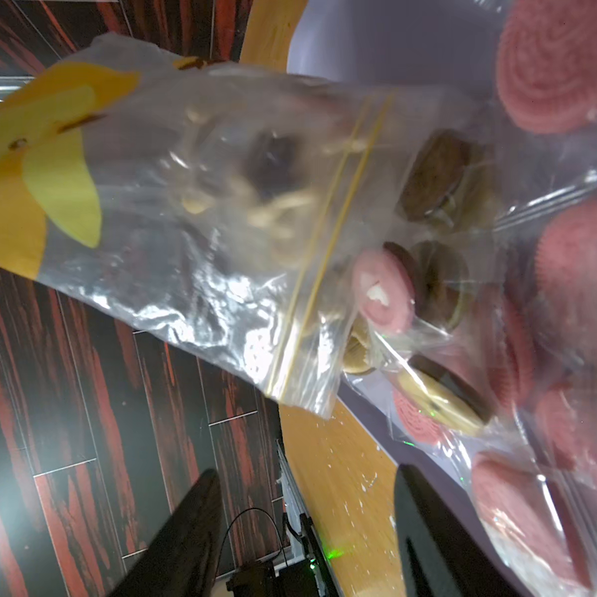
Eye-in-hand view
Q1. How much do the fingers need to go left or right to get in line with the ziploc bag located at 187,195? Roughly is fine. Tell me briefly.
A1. Something like 36mm to the left.

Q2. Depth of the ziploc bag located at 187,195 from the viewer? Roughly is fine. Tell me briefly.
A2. It's roughly 104mm from the lens.

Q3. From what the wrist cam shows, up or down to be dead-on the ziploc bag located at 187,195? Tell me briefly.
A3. Move the hand up.

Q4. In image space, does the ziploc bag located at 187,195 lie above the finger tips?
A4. Yes.

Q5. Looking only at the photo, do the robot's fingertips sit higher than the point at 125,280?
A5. No.

